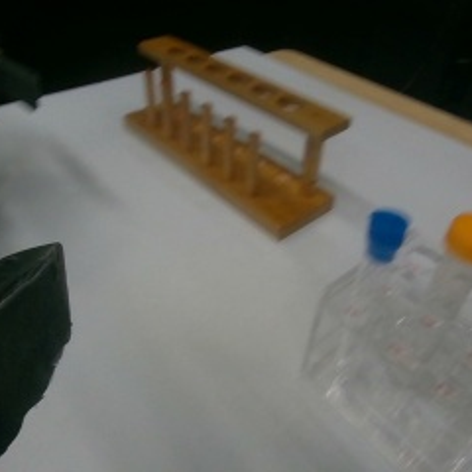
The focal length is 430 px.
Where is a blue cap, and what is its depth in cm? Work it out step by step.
Location: (386, 221)
Opposite edges: (379, 261), (391, 211)
Apparent size = sqrt((391 - 379)**2 + (261 - 211)**2) = 51 px
Real size ~ 2.2 cm
Depth = focal length * real size / apparent size = 430 * 2.2 / 51 = 18.5 cm
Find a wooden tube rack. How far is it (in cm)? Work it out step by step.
Location: (280, 195)
Opposite edges: (209, 184), (258, 77)
Apparent size = sqrt((258 - 209)**2 + (184 - 77)**2) = 118 px
Real size ~ 10.0 cm
Depth = focal length * real size / apparent size = 430 * 10.0 / 118 = 36.4 cm
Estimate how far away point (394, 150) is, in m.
0.449
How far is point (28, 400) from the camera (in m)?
0.072
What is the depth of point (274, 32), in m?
1.583
